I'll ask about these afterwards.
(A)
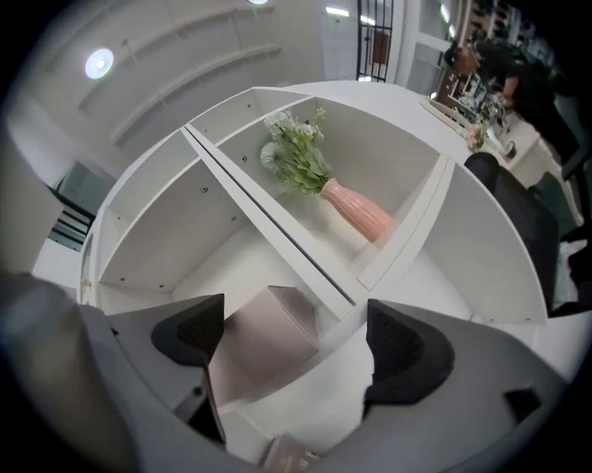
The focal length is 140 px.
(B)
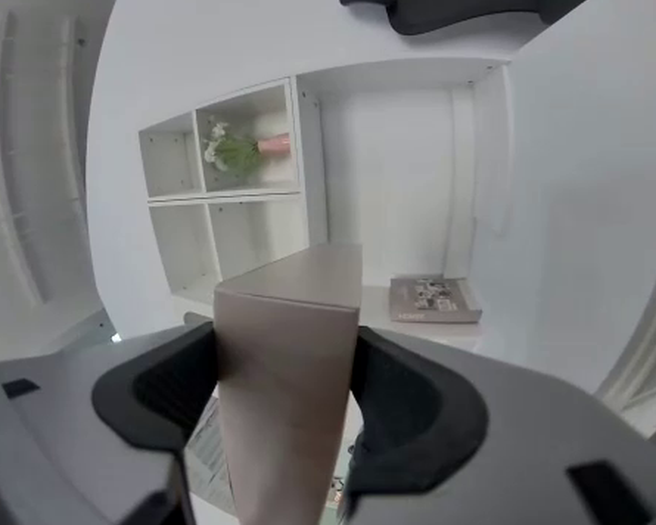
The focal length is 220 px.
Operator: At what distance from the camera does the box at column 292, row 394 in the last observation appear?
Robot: It's roughly 3.6 inches from the lens.
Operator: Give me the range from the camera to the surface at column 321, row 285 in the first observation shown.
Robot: The camera is 4.3 inches from the surface at column 321, row 285 in the first observation shown.
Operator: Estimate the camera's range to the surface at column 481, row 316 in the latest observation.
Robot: The surface at column 481, row 316 in the latest observation sits about 25.7 inches away.
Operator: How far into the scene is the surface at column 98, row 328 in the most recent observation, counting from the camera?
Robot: It's roughly 134.5 inches from the lens.
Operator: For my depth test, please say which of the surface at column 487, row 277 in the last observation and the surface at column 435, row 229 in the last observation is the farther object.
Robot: It's the surface at column 435, row 229 in the last observation.
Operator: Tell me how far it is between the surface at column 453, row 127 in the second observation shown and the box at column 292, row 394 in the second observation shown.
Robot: About 31.5 inches apart.
